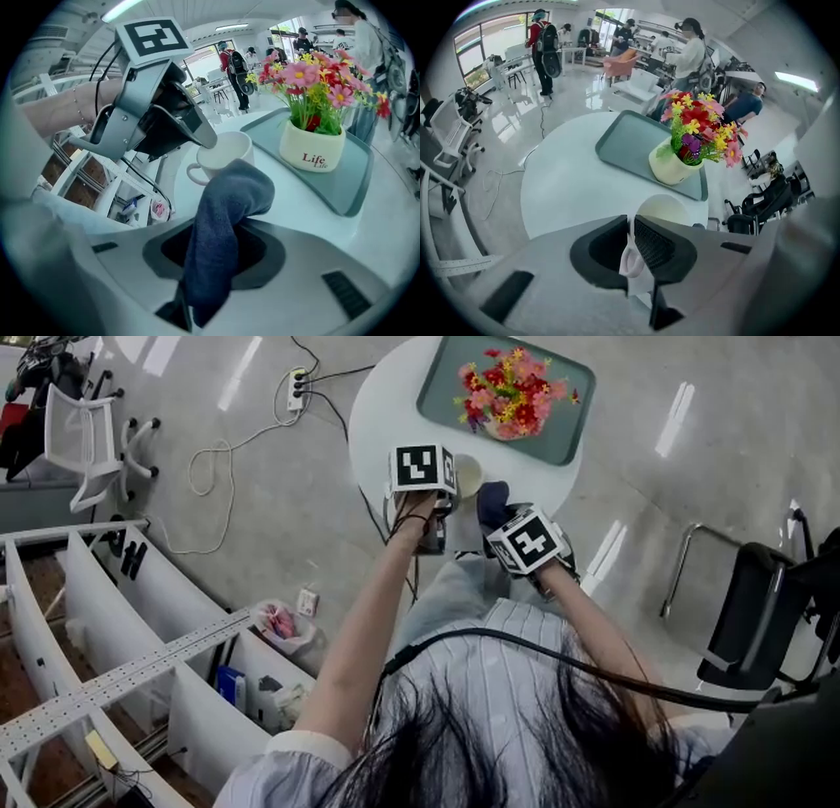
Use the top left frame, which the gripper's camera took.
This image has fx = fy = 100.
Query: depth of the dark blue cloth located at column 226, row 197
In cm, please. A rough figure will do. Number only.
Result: 8
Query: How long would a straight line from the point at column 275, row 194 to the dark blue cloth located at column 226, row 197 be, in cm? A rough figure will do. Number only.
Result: 12
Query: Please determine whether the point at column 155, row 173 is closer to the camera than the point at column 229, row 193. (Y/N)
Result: N.
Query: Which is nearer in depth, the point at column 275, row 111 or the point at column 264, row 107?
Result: point at column 275, row 111
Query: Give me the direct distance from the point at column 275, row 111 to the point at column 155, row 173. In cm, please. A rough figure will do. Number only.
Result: 150
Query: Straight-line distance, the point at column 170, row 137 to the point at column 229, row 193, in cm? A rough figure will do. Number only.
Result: 10
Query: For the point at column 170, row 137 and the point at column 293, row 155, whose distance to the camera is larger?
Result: point at column 293, row 155
